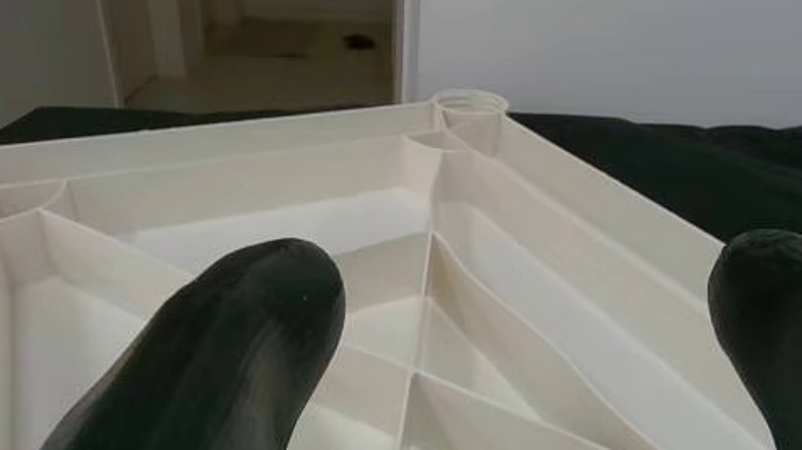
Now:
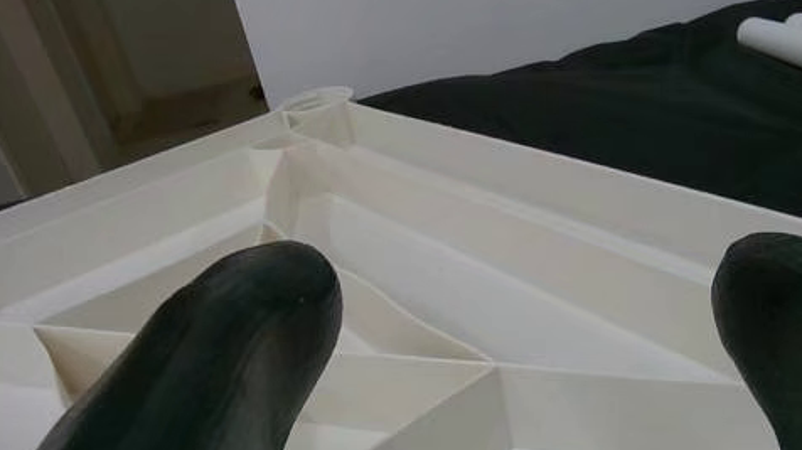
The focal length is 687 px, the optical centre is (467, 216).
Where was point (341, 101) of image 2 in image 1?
[496, 112]
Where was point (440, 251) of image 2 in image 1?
[596, 315]
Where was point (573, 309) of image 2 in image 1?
[745, 431]
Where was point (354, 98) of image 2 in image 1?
[508, 111]
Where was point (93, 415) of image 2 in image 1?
on the gripper
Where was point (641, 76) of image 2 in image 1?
[795, 175]
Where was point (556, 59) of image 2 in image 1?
[707, 128]
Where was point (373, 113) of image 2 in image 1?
[530, 137]
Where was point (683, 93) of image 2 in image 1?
out of view
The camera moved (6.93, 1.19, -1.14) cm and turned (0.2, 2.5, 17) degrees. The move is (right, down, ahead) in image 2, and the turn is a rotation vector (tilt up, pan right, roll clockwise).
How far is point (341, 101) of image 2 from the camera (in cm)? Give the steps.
Match in image 1: (496, 112)
Lens distortion: small
Without the rotation = (496, 112) rotated by (-0.2, -2.5, -17) degrees = (435, 115)
Parallax in x = 435 - 341 = 94 px
Pixels from centre = 435 - 467 = -32 px
Depth = (focal length * move right - pixels from centre * move ahead) / parallax = (687 * 6.93 - (-32) * (-1.14)) / 94 = (4760.91 - 36.48) / 94 = 4724.43 / 94 = 50.3 cm
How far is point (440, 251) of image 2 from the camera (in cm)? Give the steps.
Match in image 1: (596, 315)
Lens distortion: small
Without the rotation = (596, 315) rotated by (-0.2, -2.5, -17) degrees = (589, 279)
Parallax in x = 589 - 440 = 149 px
Pixels from centre = 589 - 467 = 122 px
Depth = (focal length * move right - pixels from centre * move ahead) / parallax = (687 * 6.93 - 122 * (-1.14)) / 149 = (4760.91 - (-139.08)) / 149 = 4899.99 / 149 = 32.9 cm
